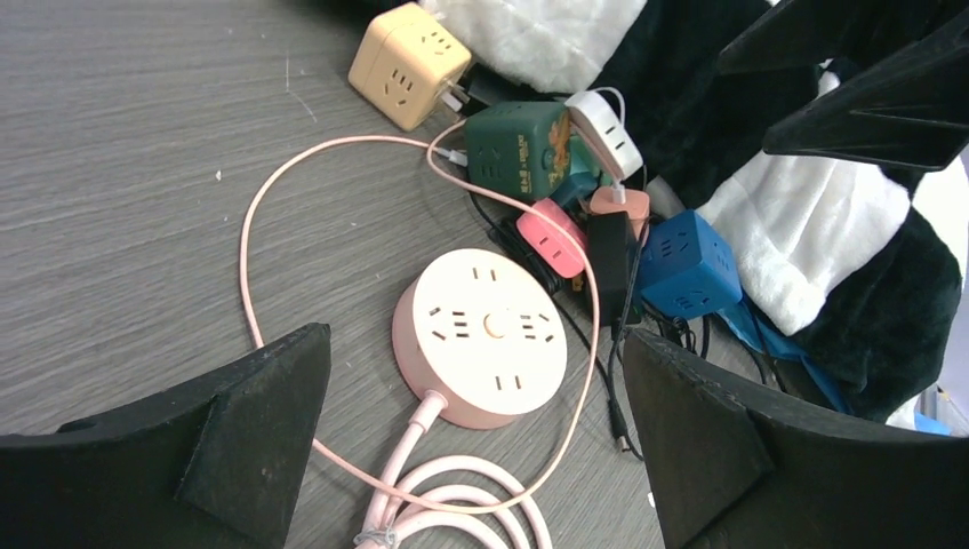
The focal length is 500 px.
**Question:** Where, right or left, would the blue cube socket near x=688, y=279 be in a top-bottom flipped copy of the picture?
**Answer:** Right.

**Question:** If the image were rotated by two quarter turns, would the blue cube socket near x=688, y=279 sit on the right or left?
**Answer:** Left.

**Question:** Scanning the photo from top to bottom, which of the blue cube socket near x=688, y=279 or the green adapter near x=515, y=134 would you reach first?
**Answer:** The green adapter.

